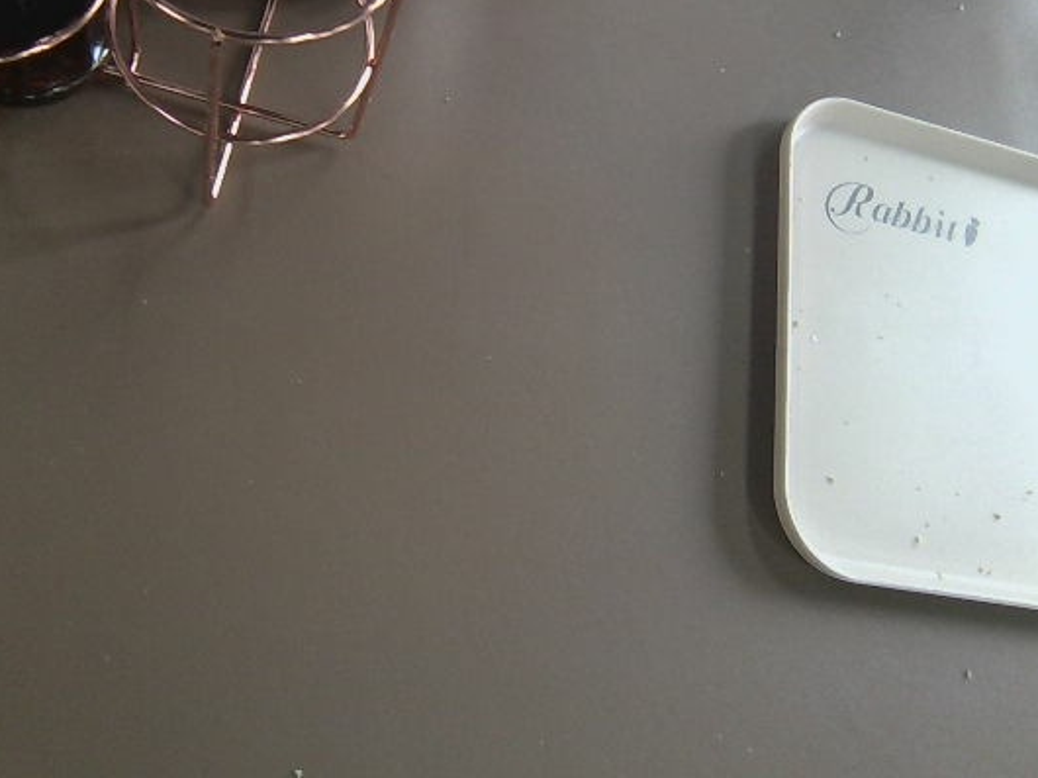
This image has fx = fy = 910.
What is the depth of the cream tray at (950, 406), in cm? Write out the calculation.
Actual span ~ 22.0 cm
Edges: (930, 124), (930, 592)
Span in pixels = 592 - 124 = 468 px
Distance from the camera = focal length * actual span / span in pixels = 910 * 22.0 / 468 = 42.8 cm
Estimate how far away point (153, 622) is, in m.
0.30
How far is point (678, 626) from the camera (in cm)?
34.6
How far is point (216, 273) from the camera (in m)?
0.34
